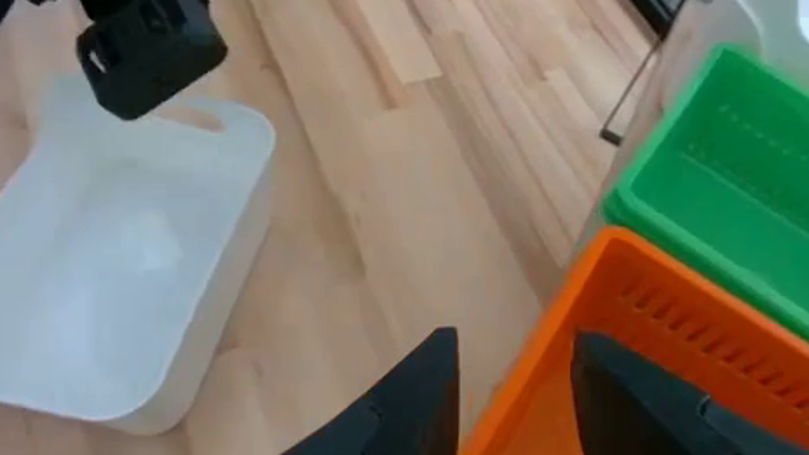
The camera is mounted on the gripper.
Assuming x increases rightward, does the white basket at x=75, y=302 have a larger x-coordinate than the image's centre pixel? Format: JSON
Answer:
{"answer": "no"}
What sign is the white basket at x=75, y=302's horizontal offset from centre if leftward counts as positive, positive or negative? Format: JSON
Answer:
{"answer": "positive"}
